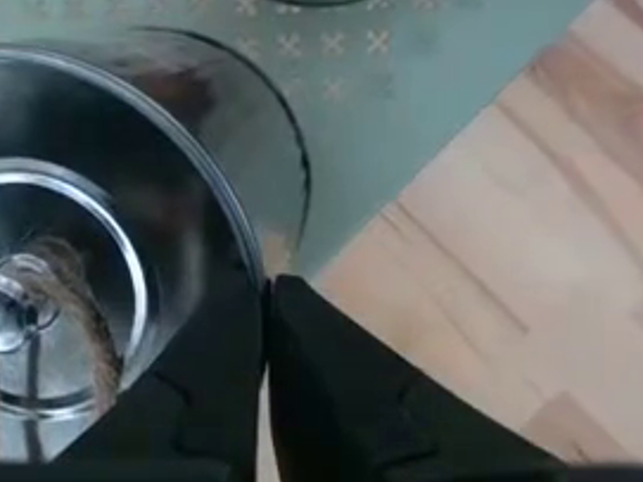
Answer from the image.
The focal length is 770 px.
Of the surface at x=321, y=321 and the surface at x=60, y=141, the camera is farther from the surface at x=60, y=141.
Of the surface at x=447, y=119 and the silvery jar at x=10, y=297, the camera is farther from the surface at x=447, y=119.
Of the surface at x=544, y=286 and the surface at x=34, y=423, the camera is farther from the surface at x=544, y=286.
Of the surface at x=174, y=122 and the surface at x=307, y=255, the camera is farther from the surface at x=307, y=255.
Taking depth into account, the surface at x=174, y=122 and the silvery jar at x=10, y=297 are 0.04 meters apart.
